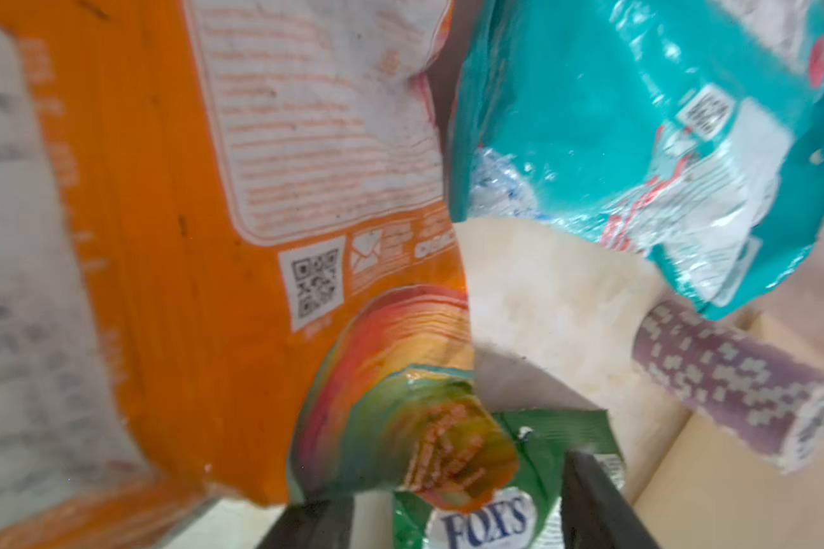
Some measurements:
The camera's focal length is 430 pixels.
How far must I push the gripper forward so the fingertips line up with the small purple patterned cup at [729, 384]?
A) 63 mm
B) 31 mm
C) 129 mm
D) 264 mm
Answer: A)
fingertips to the orange packet at [100, 199], full move in tool frame pls
A) 46 mm left, 66 mm up, 9 mm back
B) 46 mm left, 66 mm down, 9 mm back
C) 46 mm right, 66 mm down, 9 mm back
D) 46 mm right, 66 mm up, 9 mm back
Answer: A)
The small purple patterned cup at [729, 384] sideways from the fingers: how far?
A) 110 mm right
B) 110 mm left
Answer: A)
